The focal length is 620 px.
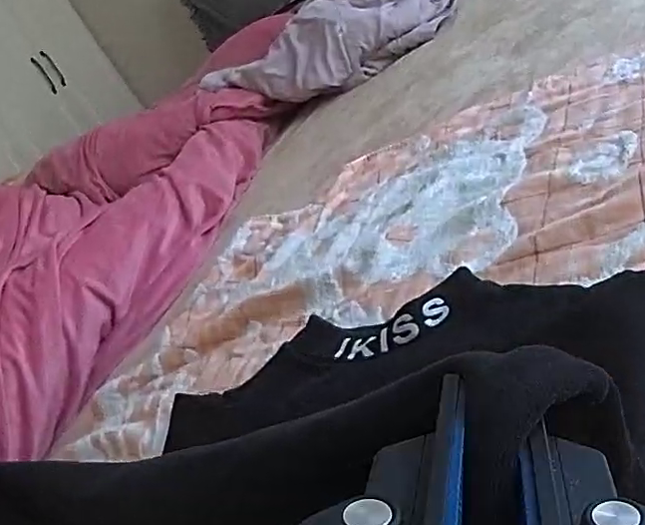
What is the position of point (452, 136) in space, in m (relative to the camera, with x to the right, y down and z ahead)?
(0.143, -0.142, 0.668)

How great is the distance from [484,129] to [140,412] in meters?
0.477

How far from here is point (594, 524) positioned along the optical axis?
0.231 feet

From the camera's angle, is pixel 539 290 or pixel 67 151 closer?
pixel 539 290

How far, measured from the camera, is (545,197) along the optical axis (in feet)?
1.492

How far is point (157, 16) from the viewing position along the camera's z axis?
269.8 cm

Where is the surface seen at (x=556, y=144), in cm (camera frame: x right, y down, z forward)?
(20.6, -10.7, 51.1)

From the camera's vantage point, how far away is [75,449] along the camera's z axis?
64.2cm

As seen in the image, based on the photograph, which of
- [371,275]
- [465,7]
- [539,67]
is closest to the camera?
[371,275]

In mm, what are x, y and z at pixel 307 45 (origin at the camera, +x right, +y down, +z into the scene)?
(-47, -452, 1243)

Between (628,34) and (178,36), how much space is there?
97.83 inches

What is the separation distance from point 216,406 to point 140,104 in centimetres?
290.4

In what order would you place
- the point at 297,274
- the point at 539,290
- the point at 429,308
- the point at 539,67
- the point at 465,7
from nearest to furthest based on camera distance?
the point at 539,290
the point at 429,308
the point at 297,274
the point at 539,67
the point at 465,7

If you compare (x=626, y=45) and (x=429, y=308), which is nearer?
(x=429, y=308)

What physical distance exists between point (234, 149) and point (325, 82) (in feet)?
0.772

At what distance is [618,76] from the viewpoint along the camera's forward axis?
0.539 meters

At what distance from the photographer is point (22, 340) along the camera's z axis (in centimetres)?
76.3

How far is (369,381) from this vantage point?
0.403 m

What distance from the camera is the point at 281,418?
0.428 meters

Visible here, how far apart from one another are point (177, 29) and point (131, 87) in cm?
49.8

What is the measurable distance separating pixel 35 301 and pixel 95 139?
0.576 meters

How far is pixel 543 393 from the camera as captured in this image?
10.6cm

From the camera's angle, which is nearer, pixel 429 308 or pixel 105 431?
pixel 429 308
